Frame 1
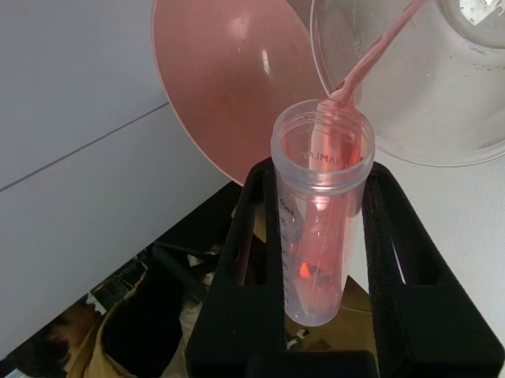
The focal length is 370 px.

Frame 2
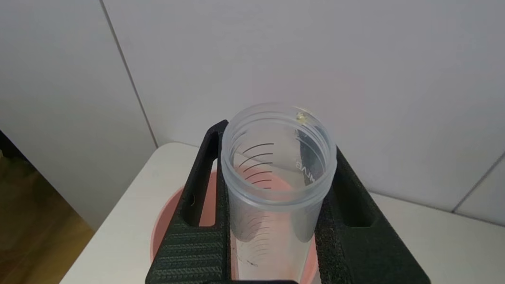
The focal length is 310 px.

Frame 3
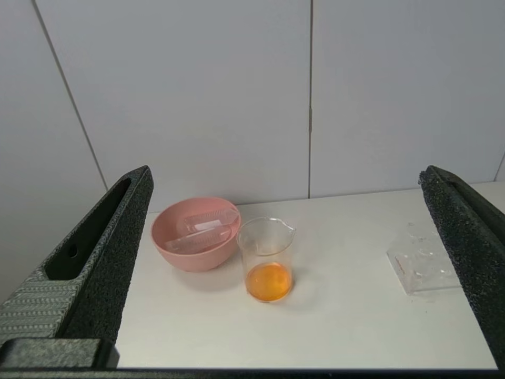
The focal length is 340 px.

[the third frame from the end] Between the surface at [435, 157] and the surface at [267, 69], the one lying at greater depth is the surface at [267, 69].
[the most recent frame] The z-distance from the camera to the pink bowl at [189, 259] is 523mm.
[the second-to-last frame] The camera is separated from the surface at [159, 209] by 391mm.
